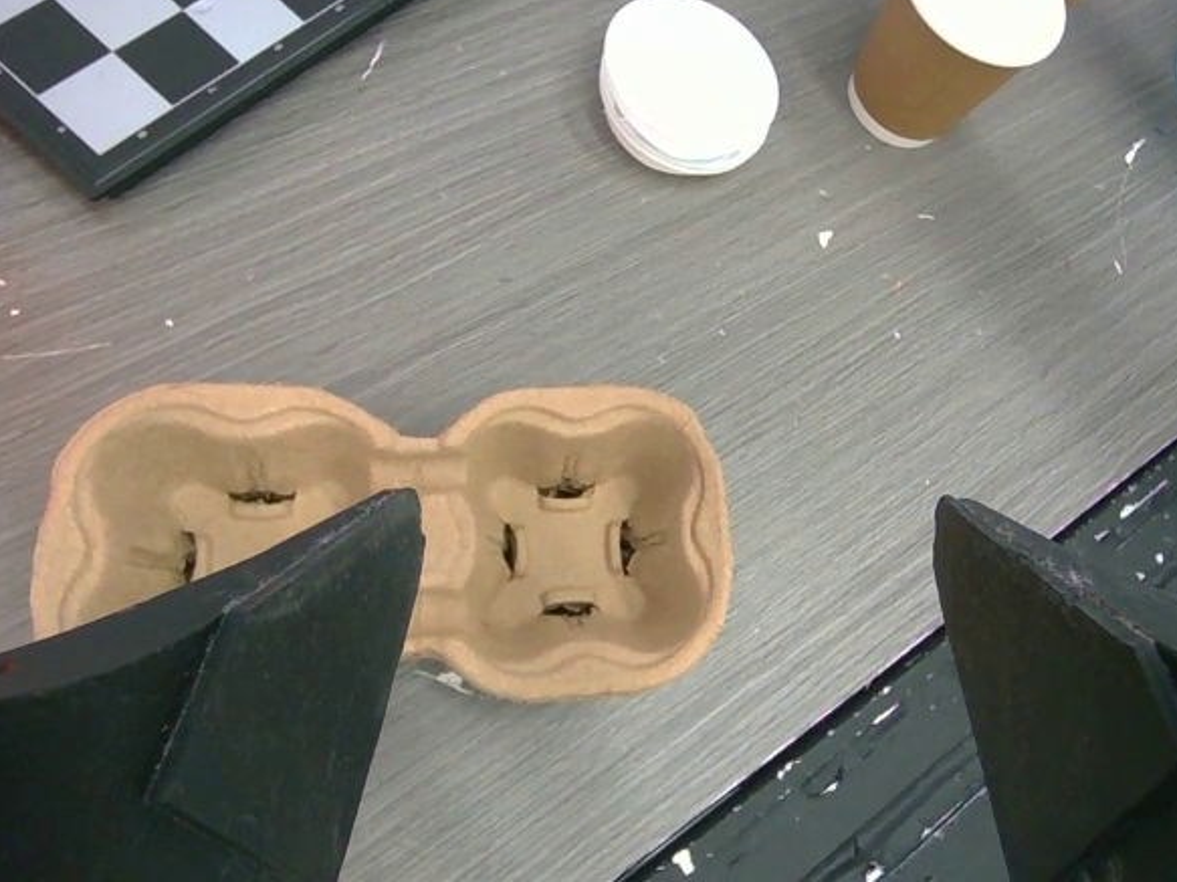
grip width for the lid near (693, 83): 91 millimetres
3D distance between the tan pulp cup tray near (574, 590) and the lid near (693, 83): 254 millimetres
